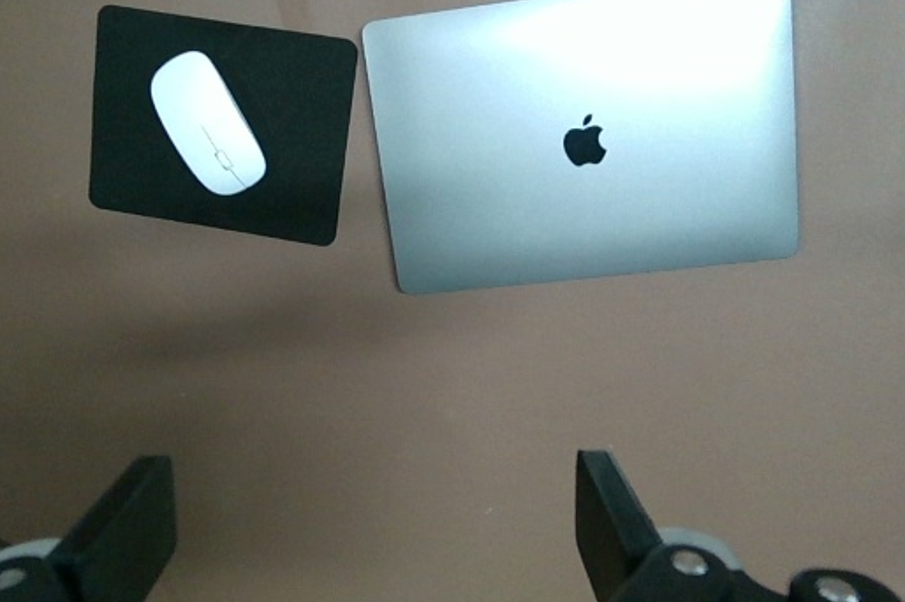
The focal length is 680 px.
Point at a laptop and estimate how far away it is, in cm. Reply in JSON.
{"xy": [585, 132], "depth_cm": 50.1}
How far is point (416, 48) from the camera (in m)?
0.502
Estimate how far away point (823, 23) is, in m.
0.477
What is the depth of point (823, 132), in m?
0.492
